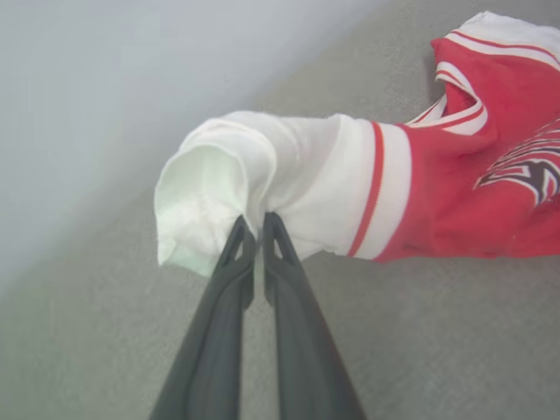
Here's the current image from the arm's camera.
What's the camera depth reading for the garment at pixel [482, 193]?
approximately 182 millimeters
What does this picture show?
A dark two-fingered gripper is pinching the white end of a red and white garment with a dark printed design, over a plain grey surface.
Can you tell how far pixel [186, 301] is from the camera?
approximately 253 millimeters
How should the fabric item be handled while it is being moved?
Keep a firm but gentle pinch on the cloth and lift it slowly so that it doesn't slip or stretch.
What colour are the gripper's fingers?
Dark grey
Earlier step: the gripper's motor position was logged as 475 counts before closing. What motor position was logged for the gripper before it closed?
The logged motor position was 475 counts.
